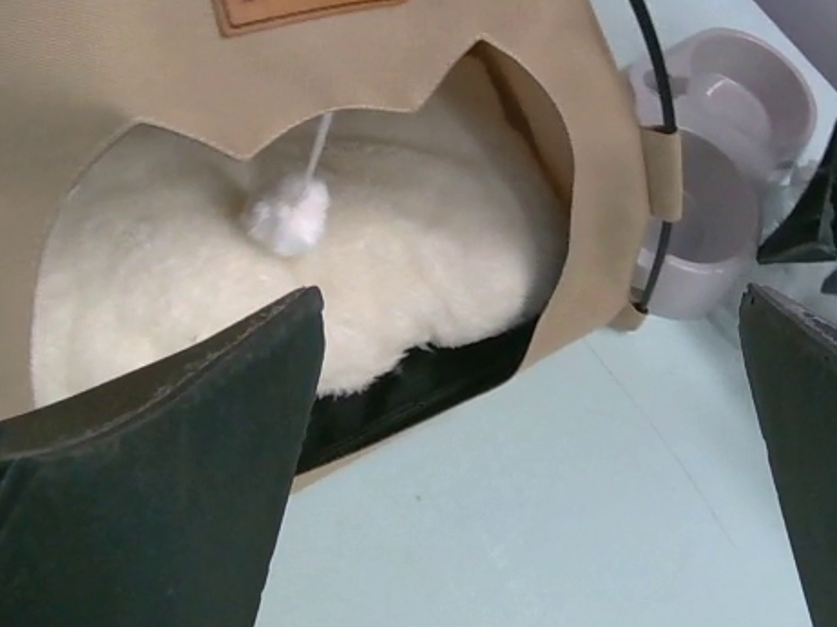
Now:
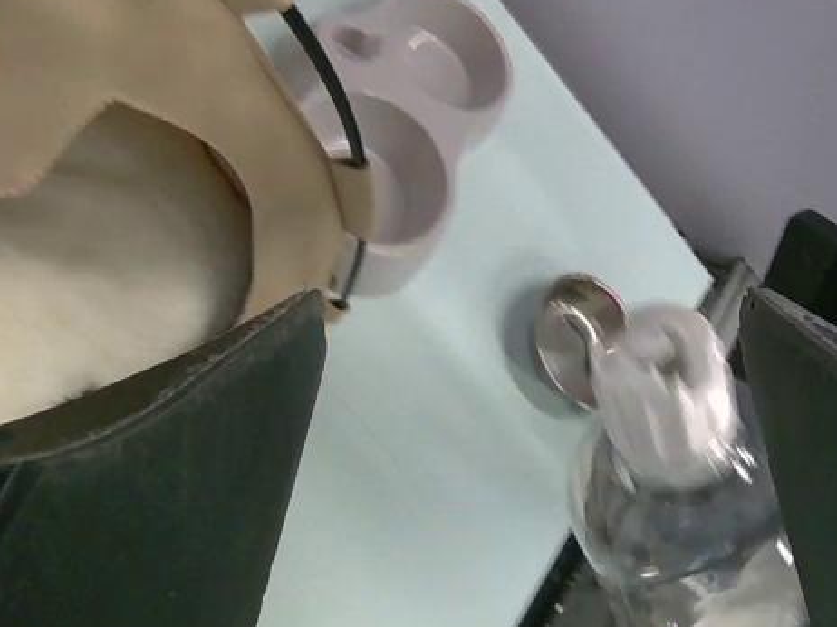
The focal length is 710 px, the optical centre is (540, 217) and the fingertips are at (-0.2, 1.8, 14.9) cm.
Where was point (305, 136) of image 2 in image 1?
[623, 98]
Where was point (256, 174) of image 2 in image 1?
[580, 131]
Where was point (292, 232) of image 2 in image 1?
[604, 202]
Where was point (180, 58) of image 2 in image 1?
[531, 6]
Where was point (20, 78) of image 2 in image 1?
[422, 12]
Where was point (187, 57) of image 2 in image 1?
[536, 5]
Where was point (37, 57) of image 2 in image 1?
out of view
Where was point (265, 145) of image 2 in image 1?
[590, 102]
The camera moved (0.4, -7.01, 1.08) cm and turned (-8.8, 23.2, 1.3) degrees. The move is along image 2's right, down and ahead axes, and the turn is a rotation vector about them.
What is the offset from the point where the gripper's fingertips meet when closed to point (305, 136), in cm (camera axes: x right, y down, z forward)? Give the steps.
In image 1: (623, 98)
Lens distortion: small
Corrected for the turn = (623, 98) rotated by (8.8, -23.2, -1.3) degrees = (322, -25)
Disparity in y = -25 - 136 = -161 px
Pixels from centre = -25 - 217 = -242 px
Depth = (focal length · move down - pixels from centre · move ahead) / disparity = (710 · (-7.01) - (-242) · 1.08) / (-161) = (-4977.1 - (-261.36)) / (-161) = -4715.74 / (-161) = 29.3 cm
Right of the camera = (x - centre x) · depth / focal length = (305 - 540) · 29.3 / 710 = -9.7 cm
Down from the camera = (y - centre y) · depth / focal length = (136 - 217) · 29.3 / 710 = -3.3 cm
From the fingertips = (right, down, depth) - fingertips = (-9.7, -3.3, 29.3) - (-0.2, 1.8, 14.9) = (-9.5, -5.1, 14.4) cm
Between the fingers? no
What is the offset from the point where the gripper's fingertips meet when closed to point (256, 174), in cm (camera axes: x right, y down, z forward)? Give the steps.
In image 1: (580, 131)
Lens distortion: small
Corrected for the turn = (580, 131) rotated by (8.8, -23.2, -1.3) degrees = (274, 9)
Disparity in y = 9 - 174 = -165 px
Pixels from centre = 9 - 217 = -208 px
Depth = (focal length · move down - pixels from centre · move ahead) / disparity = (710 · (-7.01) - (-208) · 1.08) / (-165) = (-4977.1 - (-224.64)) / (-165) = -4752.46 / (-165) = 28.8 cm
Right of the camera = (x - centre x) · depth / focal length = (256 - 540) · 28.8 / 710 = -11.5 cm
Down from the camera = (y - centre y) · depth / focal length = (174 - 217) · 28.8 / 710 = -1.7 cm
From the fingertips = (right, down, depth) - fingertips = (-11.5, -1.7, 28.8) - (-0.2, 1.8, 14.9) = (-11.3, -3.5, 13.9) cm
Between the fingers? no
